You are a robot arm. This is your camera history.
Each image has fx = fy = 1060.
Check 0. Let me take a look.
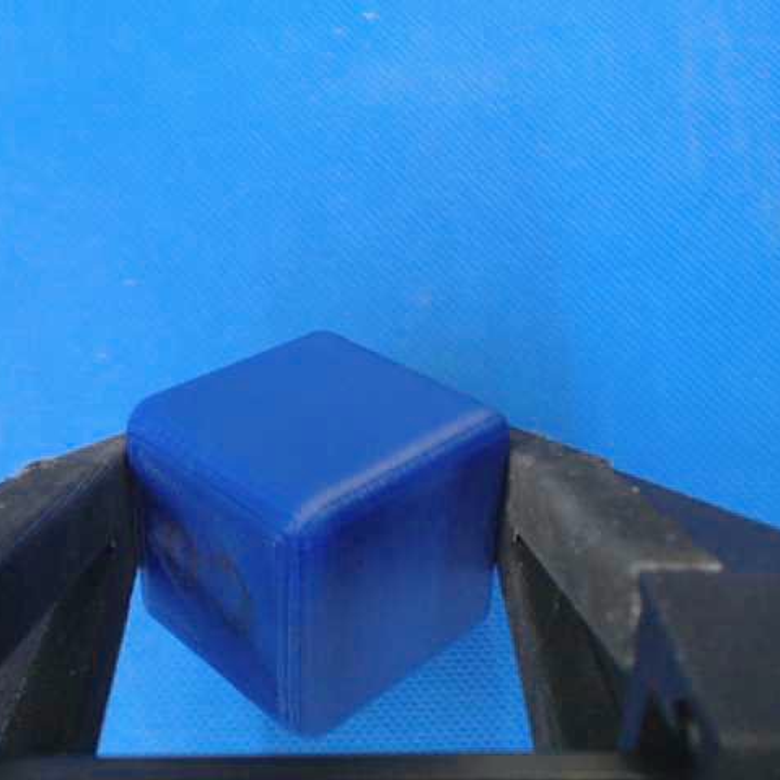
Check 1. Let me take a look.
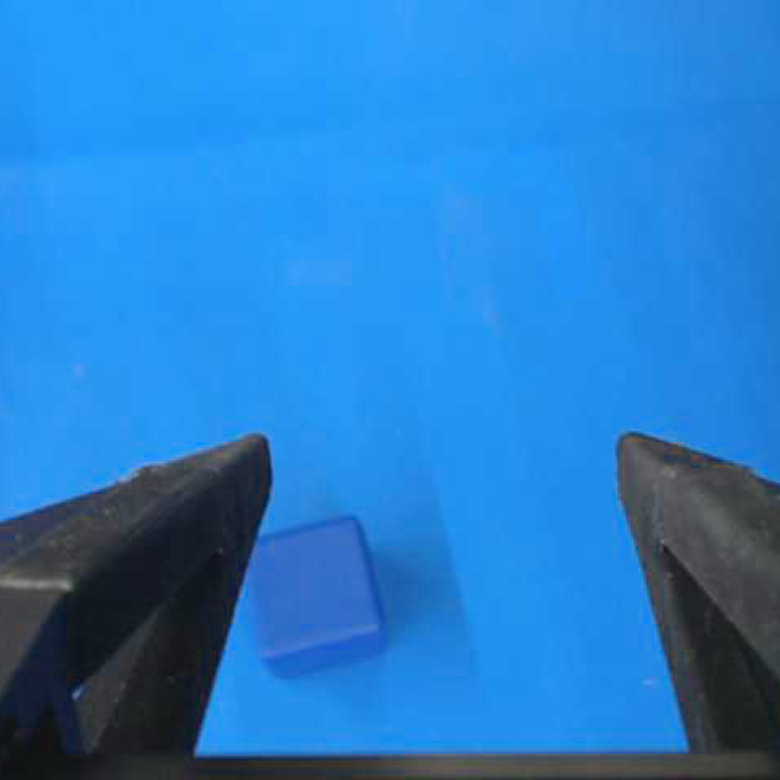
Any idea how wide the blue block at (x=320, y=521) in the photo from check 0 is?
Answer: 5.6 cm
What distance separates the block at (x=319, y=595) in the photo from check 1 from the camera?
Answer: It's roughly 33.3 cm from the lens.
